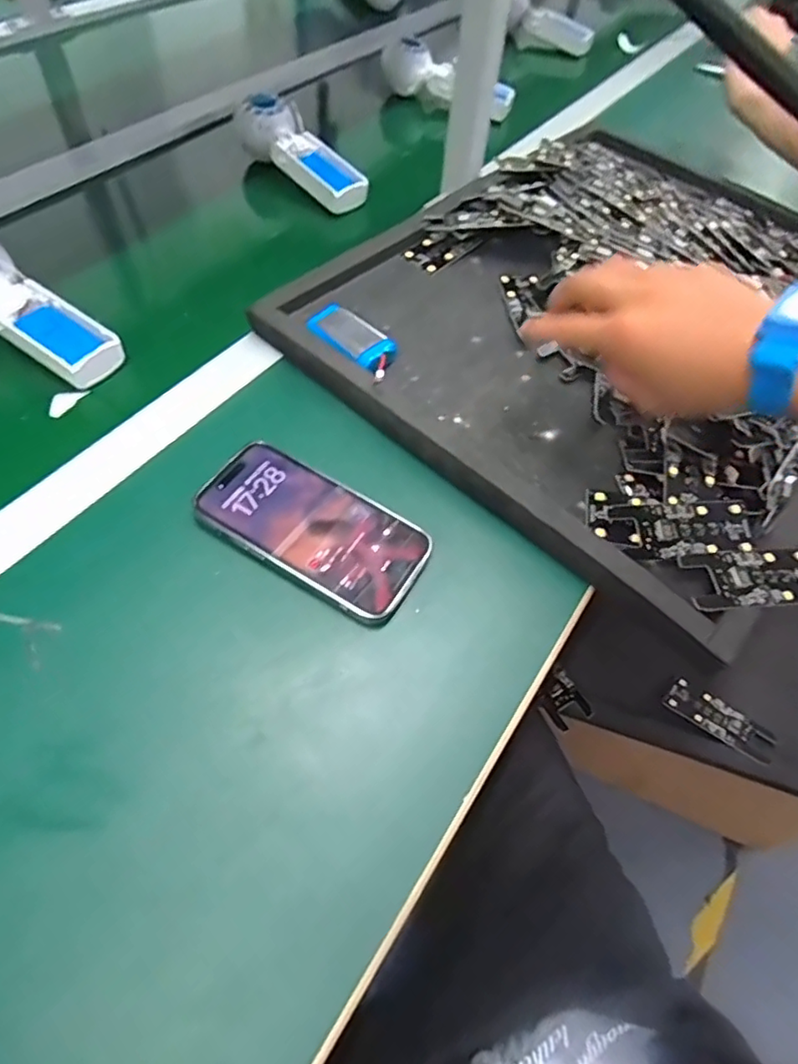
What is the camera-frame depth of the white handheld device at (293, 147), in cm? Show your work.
Edges: (244, 100), (353, 210)
Actual span parallel to the image plane ~ 16.5 cm
Span in the image = sqrt((353 - 244)**2 + (210 - 100)**2) = 155 px
Focal length ~ 600 px
Depth = focal length * actual span / span in the image = 600 * 16.5 / 155 = 63.9 cm
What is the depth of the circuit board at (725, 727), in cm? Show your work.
Edges: (668, 689), (772, 756)
Actual span parallel to the image plane ~ 12.0 cm
Span in the image = sqrt((772 - 668)**2 + (756 - 689)**2) = 124 px
Depth = focal length * actual span / span in the image = 600 * 12.0 / 124 = 58.1 cm
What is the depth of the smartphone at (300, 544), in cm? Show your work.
Edges: (218, 471), (410, 589)
Actual span parallel to the image plane ~ 14.7 cm
Span in the image = sqrt((410 - 218)**2 + (589 - 471)**2) = 225 px
Depth = focal length * actual span / span in the image = 600 * 14.7 / 225 = 39.2 cm
